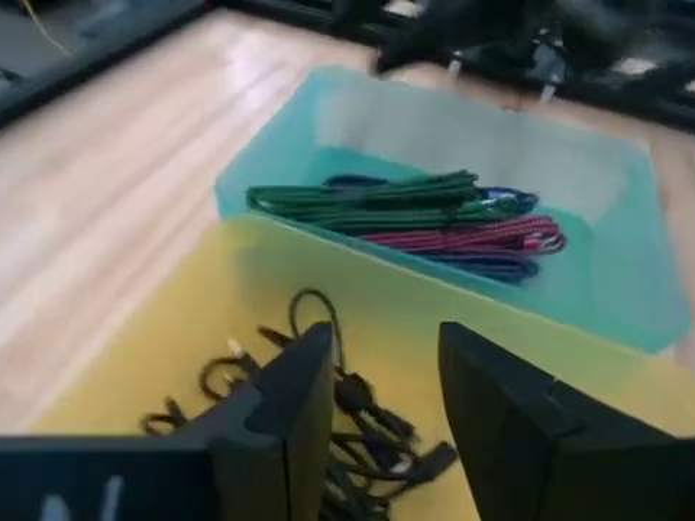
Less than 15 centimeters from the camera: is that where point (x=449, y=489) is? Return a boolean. False
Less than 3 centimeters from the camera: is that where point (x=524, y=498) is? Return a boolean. False
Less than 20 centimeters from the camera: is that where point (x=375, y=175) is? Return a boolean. False
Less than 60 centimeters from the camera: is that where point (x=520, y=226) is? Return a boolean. True
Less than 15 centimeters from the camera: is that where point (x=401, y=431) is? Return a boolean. False
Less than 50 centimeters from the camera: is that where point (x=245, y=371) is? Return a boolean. True
